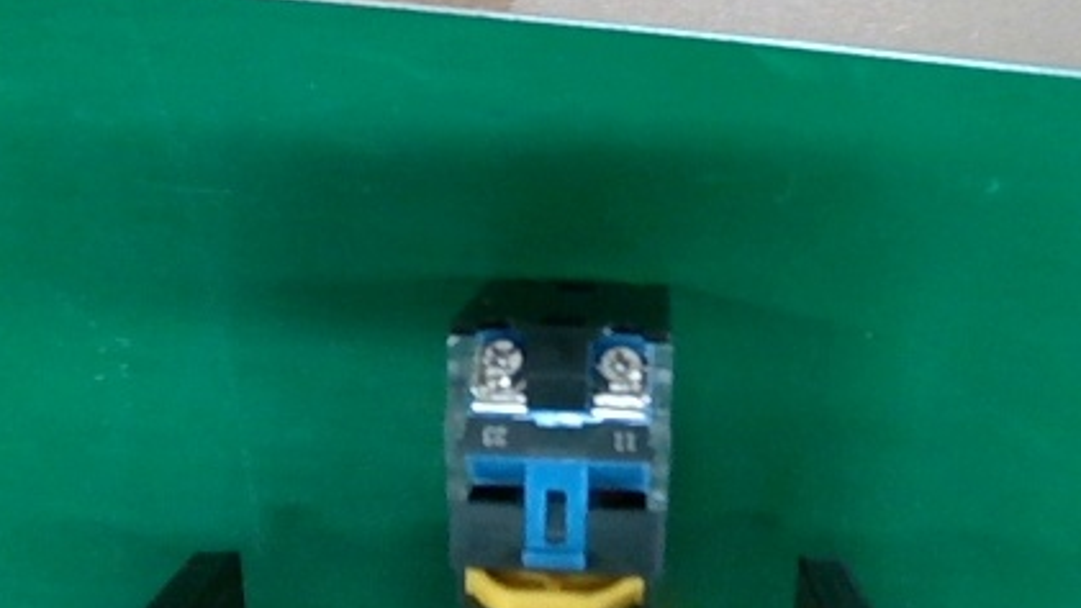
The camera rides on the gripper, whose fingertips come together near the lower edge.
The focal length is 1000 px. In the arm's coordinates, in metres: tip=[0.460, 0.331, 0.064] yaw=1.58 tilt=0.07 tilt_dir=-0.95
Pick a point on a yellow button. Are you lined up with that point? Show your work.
Yellow button: at (555, 593)
Spot straight below the gripper: (529, 588)
Gap right in the image ~ 0.007 m
Gap up in the image ~ 0.015 m
Image right, in the arm's axes = (cos(yaw), sin(yaw)) = (cos(1.58), sin(1.58)) = (-0.009, 1.000)
Image up, in the arm's axes = (-sin(yaw), cos(yaw)) = (-1.000, -0.009)
Move = gap right * image right + gap up * image up = 0.007 * (-0.009, 1.000) + 0.015 * (-1.000, -0.009) = (-0.015, 0.007) m
New position = tip + move = (0.460, 0.331) + (-0.015, 0.007) = (0.445, 0.338) m
Distance to move = sqrt((-0.015)**2 + 0.007**2) = 0.017 m
Lined up (within 0.02 m)? 0.017 < 0.02, so yes
